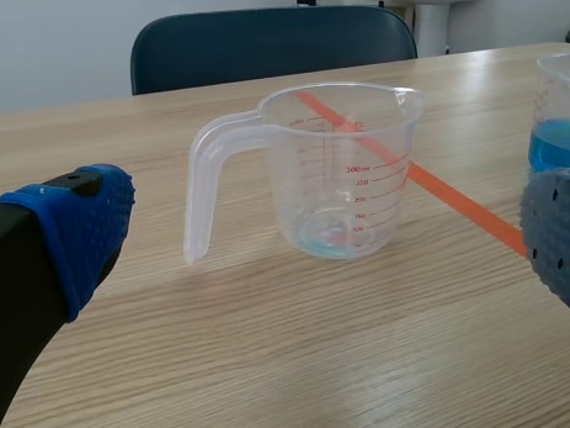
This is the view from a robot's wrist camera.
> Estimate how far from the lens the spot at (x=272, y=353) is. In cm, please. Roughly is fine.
Along the camera's viewing axis, the spot at (x=272, y=353) is 23 cm out.
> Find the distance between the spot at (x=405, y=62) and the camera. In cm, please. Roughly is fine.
The range from the camera to the spot at (x=405, y=62) is 73 cm.
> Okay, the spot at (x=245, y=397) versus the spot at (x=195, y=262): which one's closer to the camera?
For the spot at (x=245, y=397) versus the spot at (x=195, y=262), closer to the camera is the spot at (x=245, y=397).
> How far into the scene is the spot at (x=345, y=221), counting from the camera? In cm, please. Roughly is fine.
The distance between the lens and the spot at (x=345, y=221) is 27 cm.
